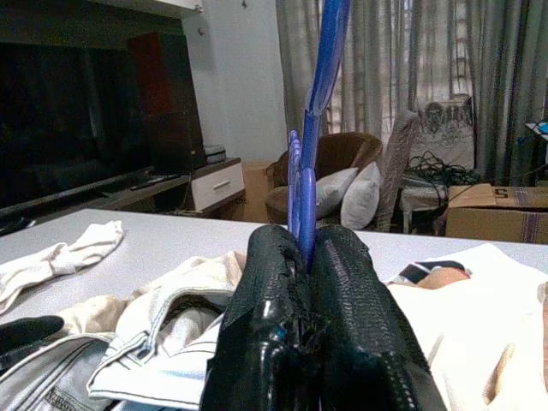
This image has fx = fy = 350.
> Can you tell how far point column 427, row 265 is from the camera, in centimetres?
42.6 centimetres
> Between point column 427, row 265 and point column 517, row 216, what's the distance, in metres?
0.893 metres
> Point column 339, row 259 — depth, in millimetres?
77 millimetres
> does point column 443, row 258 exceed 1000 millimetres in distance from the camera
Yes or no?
no
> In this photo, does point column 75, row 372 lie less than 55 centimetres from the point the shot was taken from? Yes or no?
yes
